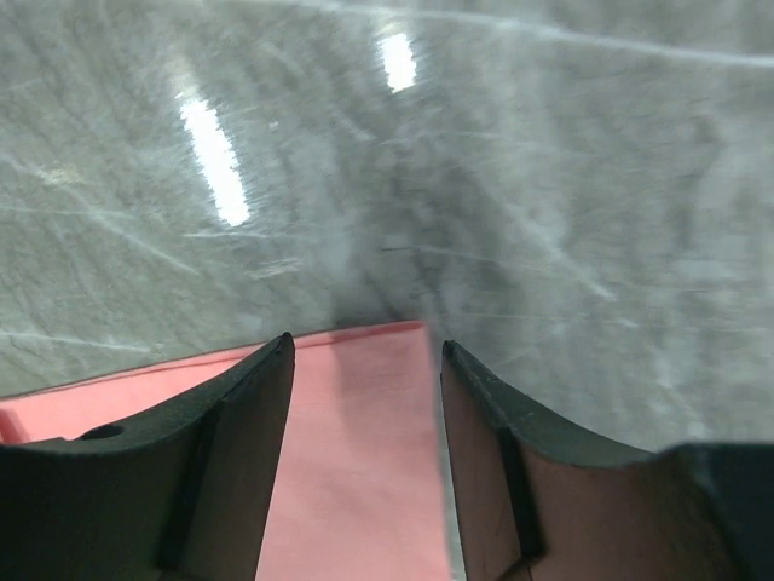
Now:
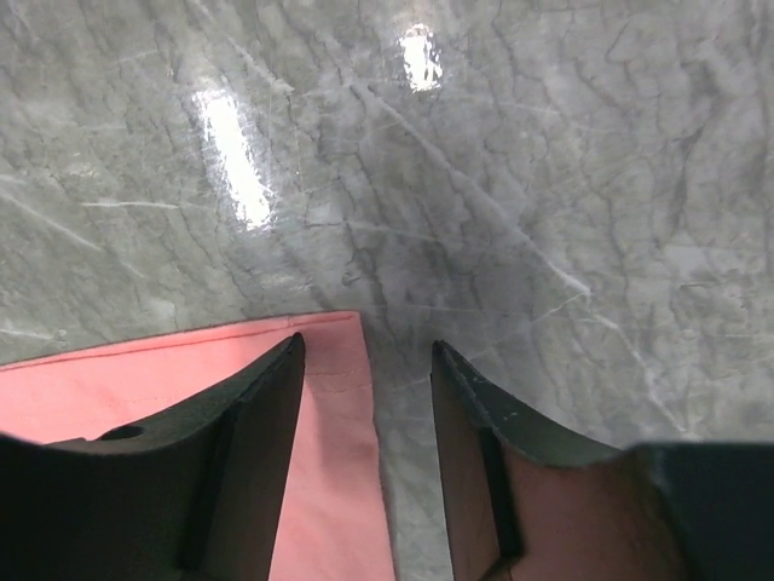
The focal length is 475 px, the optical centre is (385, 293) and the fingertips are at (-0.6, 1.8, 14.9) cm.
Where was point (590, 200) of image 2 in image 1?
[616, 225]
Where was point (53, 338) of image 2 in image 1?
[151, 350]
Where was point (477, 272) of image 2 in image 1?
[522, 285]
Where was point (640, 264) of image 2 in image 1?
[655, 275]
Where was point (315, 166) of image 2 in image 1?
[390, 201]
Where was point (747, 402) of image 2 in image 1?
[739, 384]
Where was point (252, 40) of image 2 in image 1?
[340, 98]
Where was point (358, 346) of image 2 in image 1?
[422, 350]
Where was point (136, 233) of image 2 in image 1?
[231, 258]
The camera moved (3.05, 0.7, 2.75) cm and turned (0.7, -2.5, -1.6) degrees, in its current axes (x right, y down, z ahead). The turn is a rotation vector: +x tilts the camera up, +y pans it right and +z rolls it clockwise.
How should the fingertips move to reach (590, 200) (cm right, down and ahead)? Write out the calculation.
In image 1: (616, 225)
Lens distortion: small
Corrected for the turn = (616, 225) rotated by (-0.7, 2.5, 1.6) degrees = (644, 236)
Shift in x = 644 − 590 = 54 px
Pixels from centre = 644 − 385 = 259 px
Depth = (focal length × move right − pixels from centre × move ahead) ÷ shift = (475 × 3.05 − 259 × 2.75) ÷ 54 = (1448.75 − 712.25) ÷ 54 = 736.5 ÷ 54 = 13.6 cm
Right of the camera = (x − centre x) × depth ÷ focal length = (590 − 385) × 13.6 ÷ 475 = 5.9 cm
Down from the camera = (y − centre y) × depth ÷ focal length = (200 − 293) × 13.6 ÷ 475 = -2.7 cm
From the fingertips = (right, down, depth) − fingertips = (5.9, -2.7, 13.6) − (-0.6, 1.8, 14.9) = (6.5, -4.5, -1.3) cm
Between the fingers? no
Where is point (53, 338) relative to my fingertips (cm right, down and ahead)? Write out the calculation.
In image 1: (151, 350)
Lens distortion: small
Corrected for the turn = (151, 350) rotated by (-0.7, 2.5, 1.6) degrees = (174, 349)
Shift in x = 174 − 53 = 121 px
Pixels from centre = 174 − 385 = -211 px
Depth = (focal length × move right − pixels from centre × move ahead) ÷ shift = (475 × 3.05 − (-211) × 2.75) ÷ 121 = (1448.75 − (-580.25)) ÷ 121 = 2029 ÷ 121 = 16.8 cm
Right of the camera ≈ -11.9 cm
Down from the camera ≈ 1.6 cm
From the fingertips = (right, down, depth) − fingertips = (-11.9, 1.6, 16.8) − (-0.6, 1.8, 14.9) = (-11.3, -0.2, 1.9) cm
Between the fingers? no
